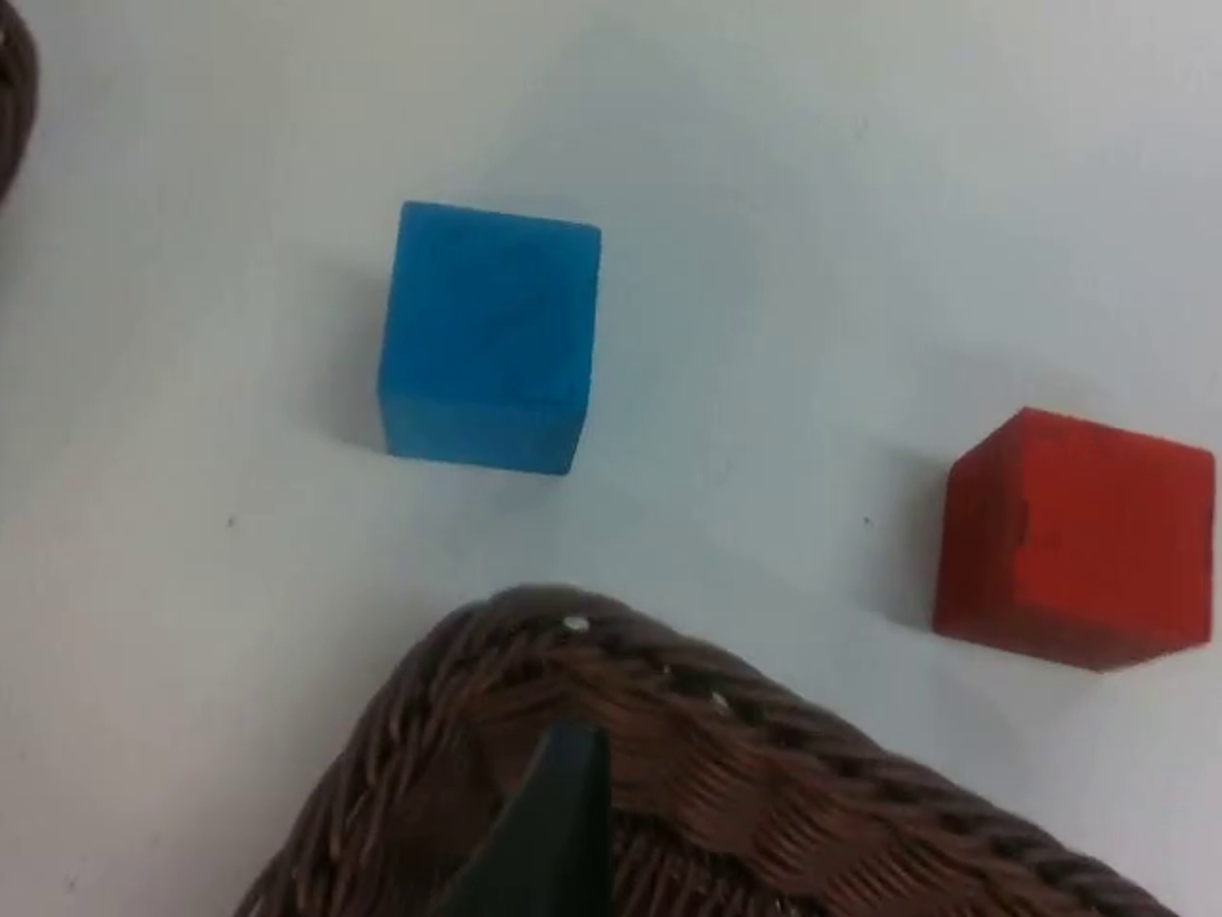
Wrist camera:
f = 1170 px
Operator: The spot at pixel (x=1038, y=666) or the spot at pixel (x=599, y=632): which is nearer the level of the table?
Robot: the spot at pixel (x=1038, y=666)
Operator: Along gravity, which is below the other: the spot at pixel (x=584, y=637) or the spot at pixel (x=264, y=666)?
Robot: the spot at pixel (x=264, y=666)
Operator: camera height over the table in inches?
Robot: 11.8 inches
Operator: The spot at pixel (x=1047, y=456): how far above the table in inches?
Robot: 1.9 inches
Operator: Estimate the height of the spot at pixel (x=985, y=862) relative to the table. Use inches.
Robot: 2.6 inches
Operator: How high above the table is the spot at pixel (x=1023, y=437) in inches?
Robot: 1.8 inches
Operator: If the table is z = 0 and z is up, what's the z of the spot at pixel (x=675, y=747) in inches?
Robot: 2.4 inches
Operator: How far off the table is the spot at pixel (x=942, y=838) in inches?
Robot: 2.6 inches
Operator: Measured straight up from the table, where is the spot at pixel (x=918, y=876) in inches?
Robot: 2.2 inches
